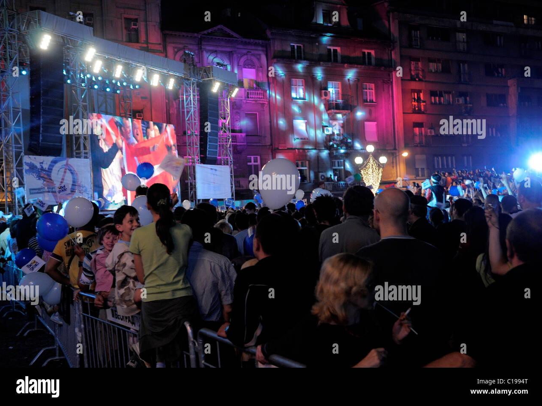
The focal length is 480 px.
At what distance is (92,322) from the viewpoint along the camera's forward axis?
542 centimetres

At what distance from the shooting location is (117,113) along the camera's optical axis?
2849cm

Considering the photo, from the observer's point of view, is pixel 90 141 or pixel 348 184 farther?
pixel 348 184

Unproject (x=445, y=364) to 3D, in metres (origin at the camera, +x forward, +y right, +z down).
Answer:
(2.65, 0.96, 0.89)

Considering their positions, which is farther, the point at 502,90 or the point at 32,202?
the point at 502,90

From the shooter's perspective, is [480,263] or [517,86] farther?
[517,86]

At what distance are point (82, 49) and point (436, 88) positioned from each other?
3169 cm

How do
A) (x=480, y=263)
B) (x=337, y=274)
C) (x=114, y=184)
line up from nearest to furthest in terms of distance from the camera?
1. (x=337, y=274)
2. (x=480, y=263)
3. (x=114, y=184)

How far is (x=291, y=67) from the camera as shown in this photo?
1422 inches

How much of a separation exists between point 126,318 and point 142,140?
63.0 feet

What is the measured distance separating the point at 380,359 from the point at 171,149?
23.9m

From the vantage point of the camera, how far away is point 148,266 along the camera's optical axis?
438 centimetres

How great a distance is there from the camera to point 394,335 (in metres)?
2.70

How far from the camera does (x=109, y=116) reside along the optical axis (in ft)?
70.6

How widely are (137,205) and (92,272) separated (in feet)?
8.48

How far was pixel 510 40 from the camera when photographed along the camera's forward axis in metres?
44.6

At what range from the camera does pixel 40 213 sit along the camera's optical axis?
932cm

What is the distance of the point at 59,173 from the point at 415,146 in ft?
101

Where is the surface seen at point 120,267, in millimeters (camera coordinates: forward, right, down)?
(4804, -1501, 642)

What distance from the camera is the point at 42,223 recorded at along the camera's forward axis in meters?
6.82

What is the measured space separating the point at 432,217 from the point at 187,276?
406 centimetres

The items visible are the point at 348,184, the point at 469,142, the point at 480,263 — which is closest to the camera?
the point at 480,263

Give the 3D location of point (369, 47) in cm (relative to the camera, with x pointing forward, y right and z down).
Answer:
(3920, 803, -1265)
